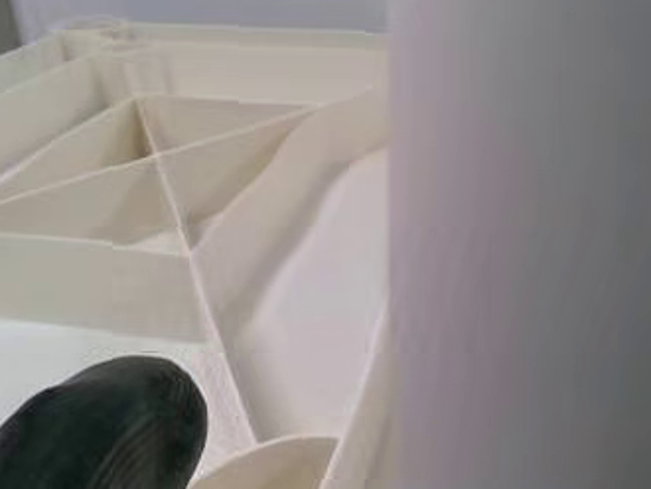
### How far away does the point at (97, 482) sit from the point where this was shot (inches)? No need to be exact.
3in

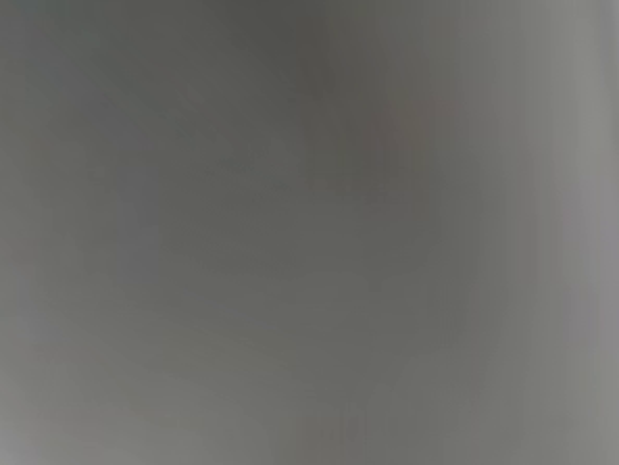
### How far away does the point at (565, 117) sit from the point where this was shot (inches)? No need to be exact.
2in

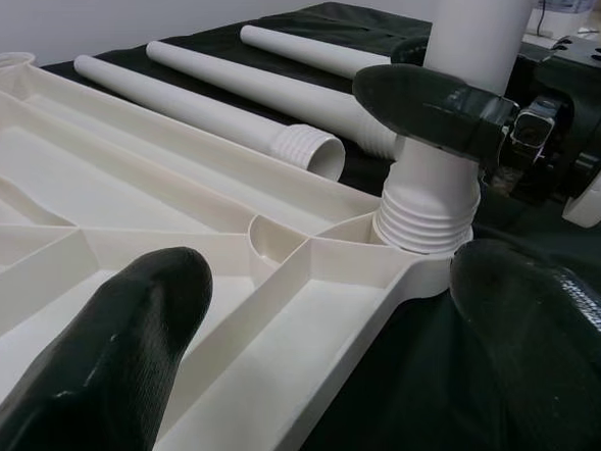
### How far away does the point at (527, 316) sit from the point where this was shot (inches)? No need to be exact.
3in

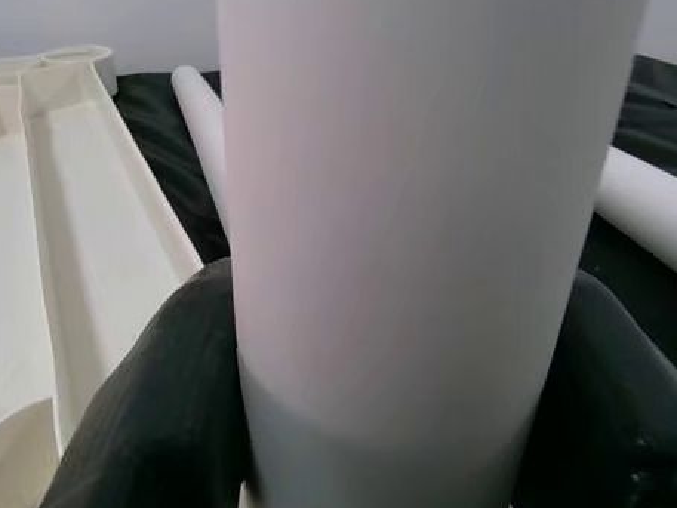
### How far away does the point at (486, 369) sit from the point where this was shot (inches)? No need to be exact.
2in

